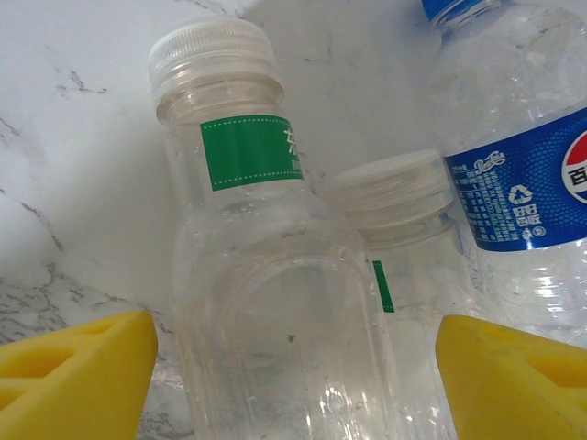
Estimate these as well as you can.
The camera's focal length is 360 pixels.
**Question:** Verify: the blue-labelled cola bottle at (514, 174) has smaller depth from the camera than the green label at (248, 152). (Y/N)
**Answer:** N.

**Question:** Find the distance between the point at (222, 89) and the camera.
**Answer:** 0.097 m.

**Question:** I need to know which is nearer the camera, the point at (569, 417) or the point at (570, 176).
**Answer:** The point at (569, 417).

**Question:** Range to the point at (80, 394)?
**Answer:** 0.064 m.

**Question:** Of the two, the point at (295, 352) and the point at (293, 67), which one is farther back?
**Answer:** The point at (293, 67).

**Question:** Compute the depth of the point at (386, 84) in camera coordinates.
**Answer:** 0.156 m.

